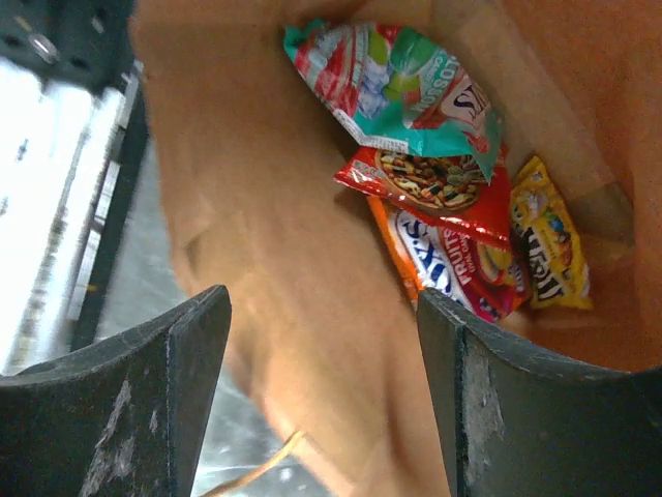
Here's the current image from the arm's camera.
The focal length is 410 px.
If objects were handed over in order from the top of the image to the bottom, which of the teal packet located at <403, 88> or the red packet located at <434, 181> would be handed over last?
Answer: the red packet
With the gripper at the image centre, which of its sides is more likely to bump the yellow packet located at <553, 237>, left or right?
Answer: right
Swiping the teal packet located at <403, 88> toward the gripper: right or left, from the camera's view?
Answer: left
With x increasing toward the image's left edge, which of the yellow packet located at <553, 237> or the teal packet located at <403, 88> has the smaller x?
Answer: the yellow packet
With y measured upward from the image's bottom edge, which of the teal packet located at <403, 88> or the yellow packet located at <553, 237> comes first when sorting by y ascending?
Answer: the yellow packet
If the gripper moved sideways into the red packet located at <434, 181>, which side of the gripper, left or right, would trail behind the contact, as the camera sees it?
Answer: left
